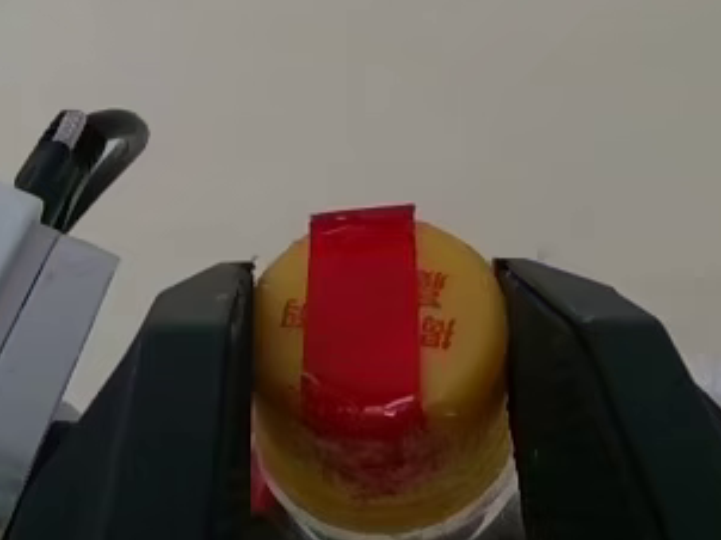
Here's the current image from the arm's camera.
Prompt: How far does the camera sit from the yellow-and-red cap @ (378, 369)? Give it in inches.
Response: Around 3.6 inches.

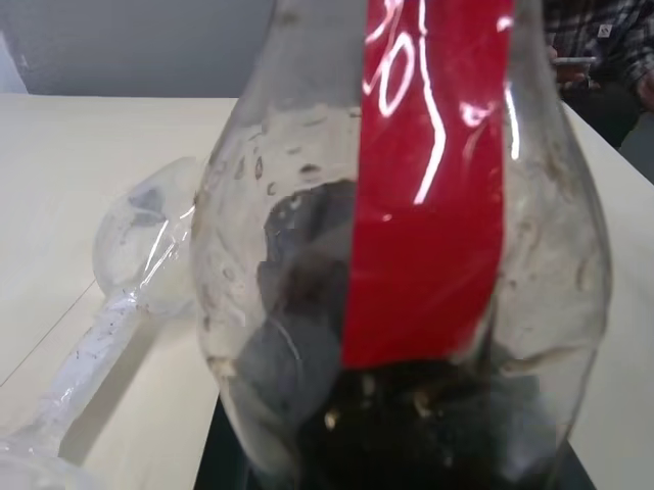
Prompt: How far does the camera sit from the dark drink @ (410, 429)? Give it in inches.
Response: Around 2.3 inches.

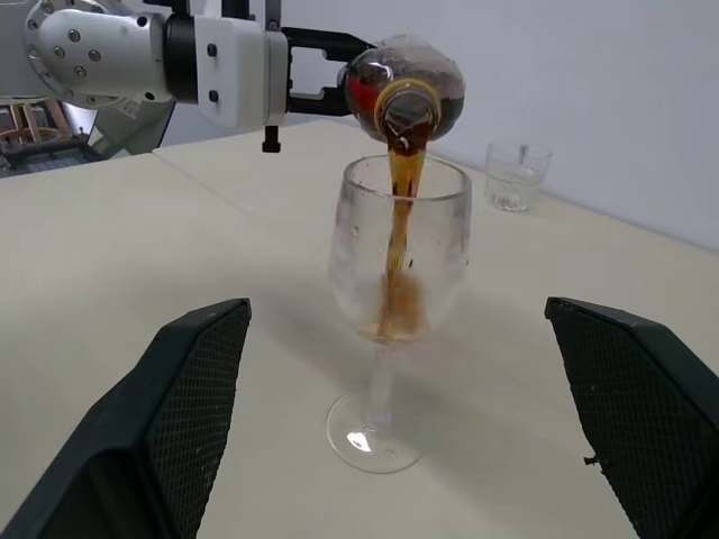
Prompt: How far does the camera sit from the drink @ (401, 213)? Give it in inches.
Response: Around 7.1 inches.

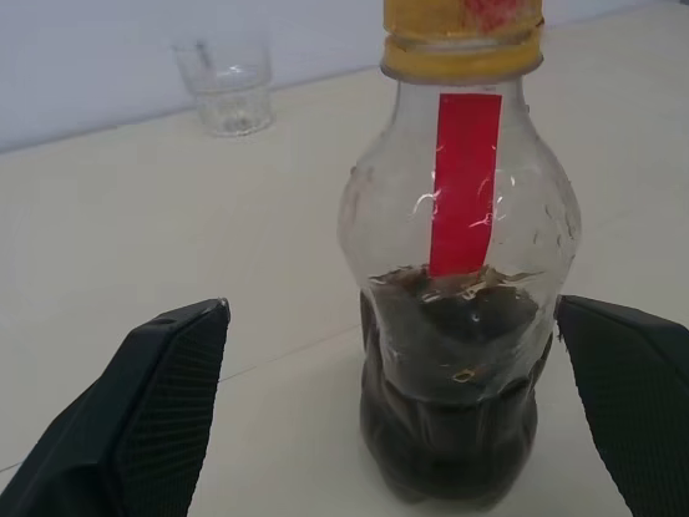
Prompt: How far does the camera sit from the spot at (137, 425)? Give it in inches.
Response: Around 2.5 inches.

